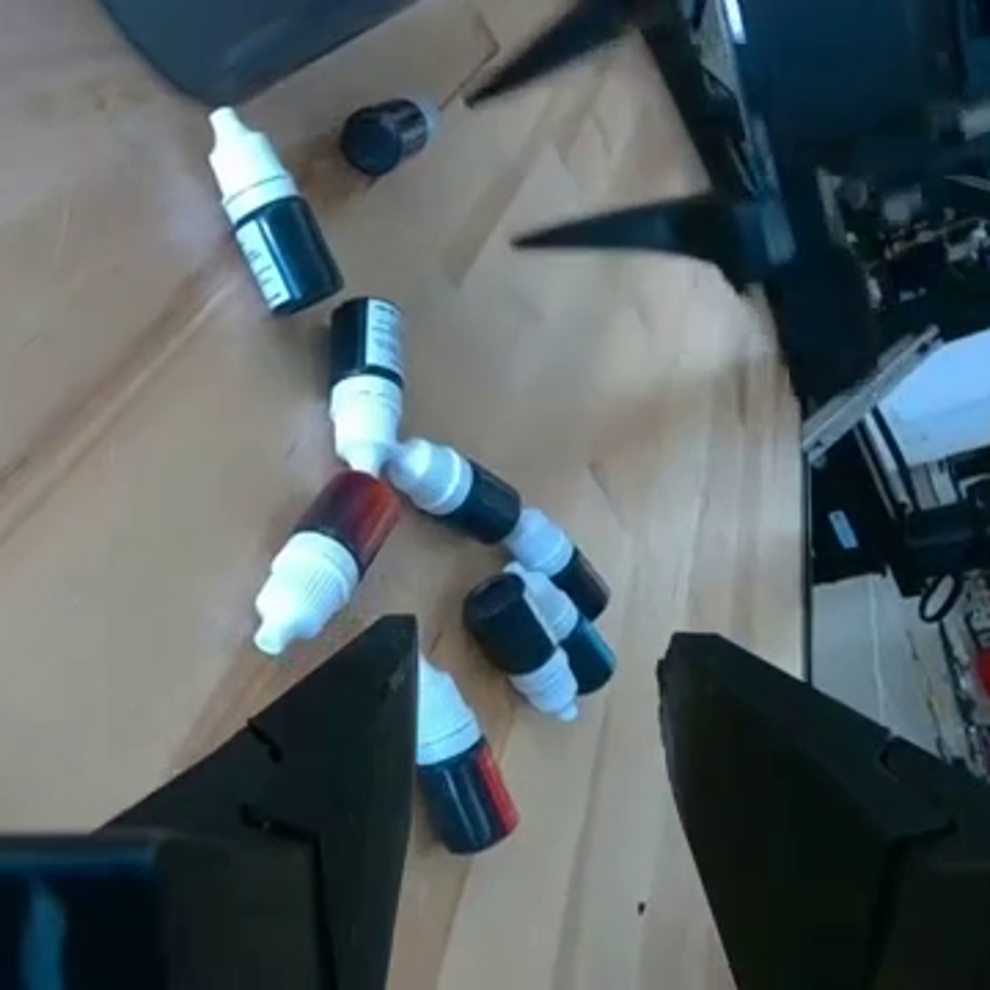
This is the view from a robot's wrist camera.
To land the fingertips on the small black cap at [380, 133], translate the gripper 35 mm to the left, 68 mm up and 174 mm forward.
The forward offset of the food coloring bottles at [347, 515] from the gripper's fingertips along the approach axis is 82 mm.
The lateral correction needed for the food coloring bottles at [347, 515] is to the left.
